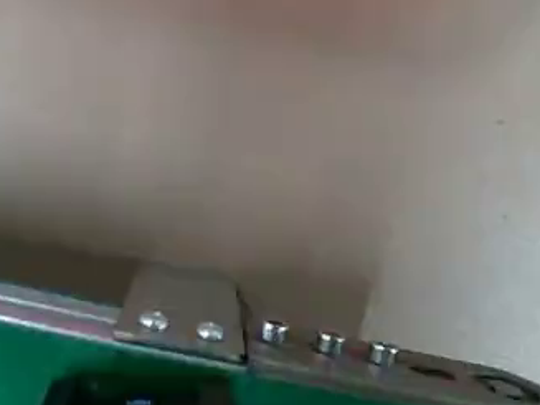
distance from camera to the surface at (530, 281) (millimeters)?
~234 millimeters
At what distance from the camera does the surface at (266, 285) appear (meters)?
~0.226 meters
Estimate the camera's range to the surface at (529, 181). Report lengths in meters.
~0.228 meters
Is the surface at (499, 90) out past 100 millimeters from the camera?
yes
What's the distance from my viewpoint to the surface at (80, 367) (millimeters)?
~155 millimeters
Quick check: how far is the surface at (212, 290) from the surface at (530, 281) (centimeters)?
~11.3 centimeters
